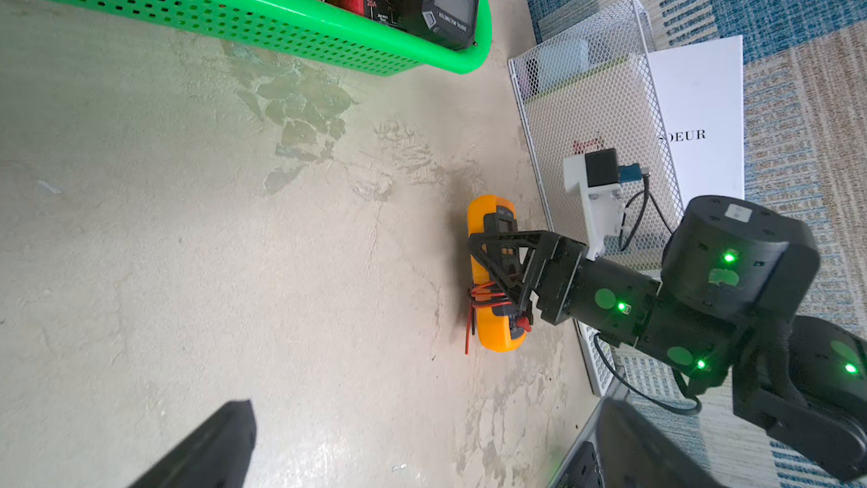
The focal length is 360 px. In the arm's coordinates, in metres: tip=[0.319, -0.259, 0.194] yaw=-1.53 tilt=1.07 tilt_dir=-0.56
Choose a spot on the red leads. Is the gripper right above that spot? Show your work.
Red leads: at (487, 295)
Spot straight below the gripper: (213, 380)
Offset right in the picture ≈ 0.222 m
Offset up in the picture ≈ 0.063 m
Picture right, in the arm's axes = (cos(yaw), sin(yaw)) = (cos(-1.53), sin(-1.53)) = (0.041, -0.999)
Picture up, in the arm's axes = (-sin(yaw), cos(yaw)) = (0.999, 0.041)
Move = offset right · picture right + offset up · picture up = 0.222 · (0.041, -0.999) + 0.063 · (0.999, 0.041) = (0.072, -0.219) m
Goal = tip + move = (0.319, -0.259) + (0.072, -0.219) = (0.391, -0.478) m
Distance to move = √(0.072² + (-0.219)²) = 0.231 m
Lined up (within 0.02 m)? 0.231 ≥ 0.02, so no
